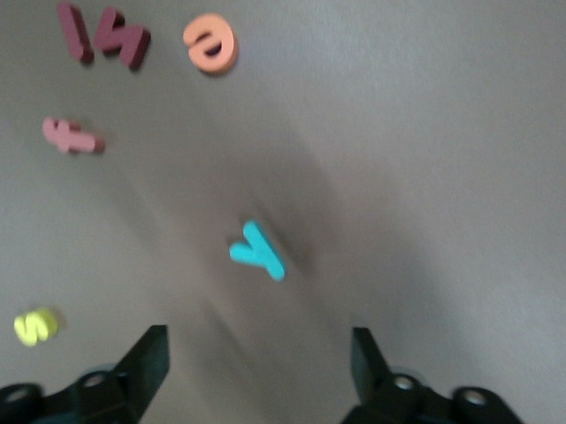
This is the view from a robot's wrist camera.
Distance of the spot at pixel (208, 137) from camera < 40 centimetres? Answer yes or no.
Yes.
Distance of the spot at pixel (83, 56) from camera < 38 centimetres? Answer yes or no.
Yes.
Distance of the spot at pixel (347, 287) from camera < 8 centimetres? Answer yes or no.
No.
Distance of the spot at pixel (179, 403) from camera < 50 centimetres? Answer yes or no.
Yes.
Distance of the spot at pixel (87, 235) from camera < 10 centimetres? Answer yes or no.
No.
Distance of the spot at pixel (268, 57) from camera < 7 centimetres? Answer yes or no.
No.
